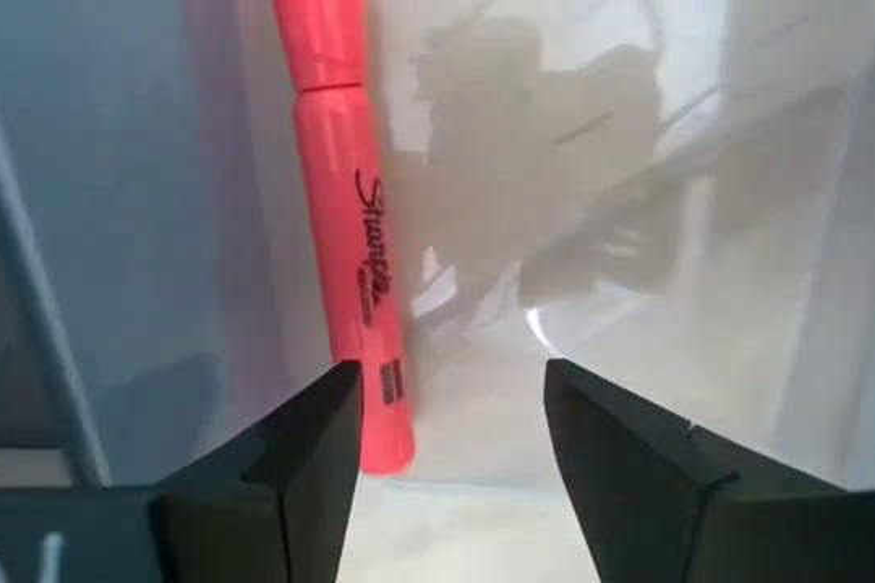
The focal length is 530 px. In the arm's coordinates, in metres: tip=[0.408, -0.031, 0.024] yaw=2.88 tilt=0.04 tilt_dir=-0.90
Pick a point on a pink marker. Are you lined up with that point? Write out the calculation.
Pink marker: pixel (350, 227)
Spot straight below the gripper: (453, 329)
Offset right in the image ≈ -0.023 m
Offset up in the image ≈ 0.031 m
Image right, in the arm's axes = (cos(yaw), sin(yaw)) = (cos(2.88), sin(2.88)) = (-0.966, 0.259)
Image up, in the arm's axes = (-sin(yaw), cos(yaw)) = (-0.259, -0.966)
Move = offset right × image right + offset up × image up = -0.023 × (-0.966, 0.259) + 0.031 × (-0.259, -0.966) = (0.014, -0.036) m
New position = tip + move = (0.408, -0.031) + (0.014, -0.036) = (0.422, -0.067) m
Distance to move = √(0.014² + (-0.036)²) = 0.039 m
Lined up (within 0.02 m)? 0.039 ≥ 0.02, so no
